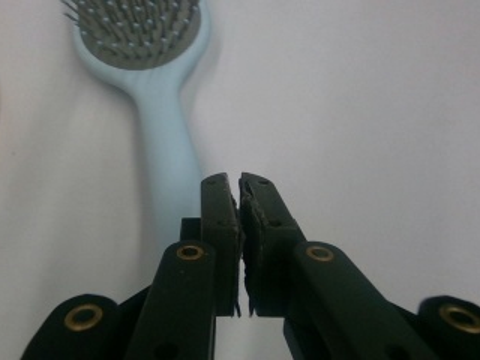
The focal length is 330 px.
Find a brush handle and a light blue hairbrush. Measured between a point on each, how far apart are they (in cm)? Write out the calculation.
Brush handle: pixel (173, 168), depth ≈ 14.1 cm
Light blue hairbrush: pixel (140, 38), depth ≈ 15.7 cm
Offset in the image plane ≈ 6.6 cm
Depth offset = 15.7 - 14.1 = 1.6 cm
Total distance = √(offset in the image plane² + depth offset²) = √(6.6² + 1.6²) = 6.8 cm
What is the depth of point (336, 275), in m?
0.062
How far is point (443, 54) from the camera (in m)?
0.179
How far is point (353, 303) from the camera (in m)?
0.054
